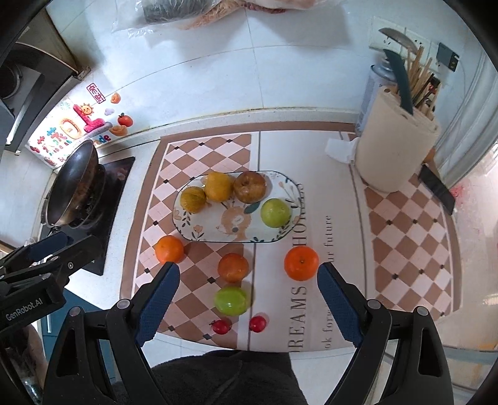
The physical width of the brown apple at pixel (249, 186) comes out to six centimetres.
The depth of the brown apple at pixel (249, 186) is thirty-six centimetres.
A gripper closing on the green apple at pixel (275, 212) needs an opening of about five centimetres.
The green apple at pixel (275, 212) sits thirty-three centimetres from the camera.
